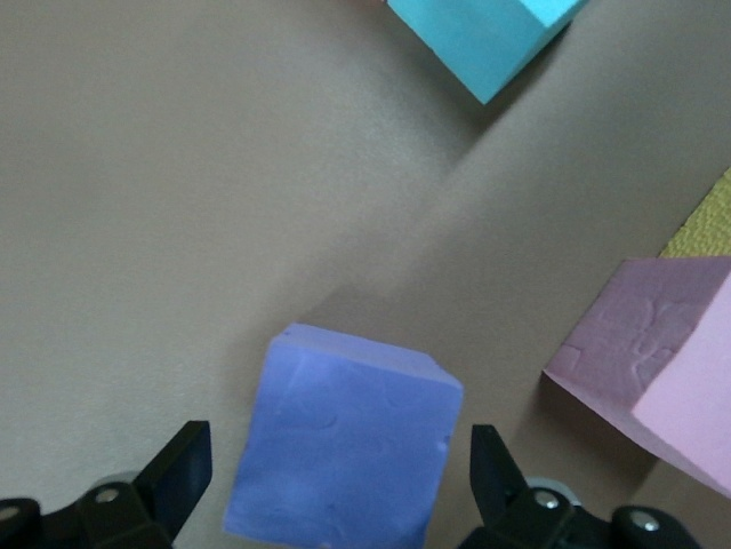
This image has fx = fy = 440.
1. Does nudging the pink block at 645,359 toward the right edge of the picture mean closing in on the lilac block at 340,466 sideways?
No.
2. Once the photo is flipped left to right, which side of the frame holds the pink block at 645,359, left or right?
Left.
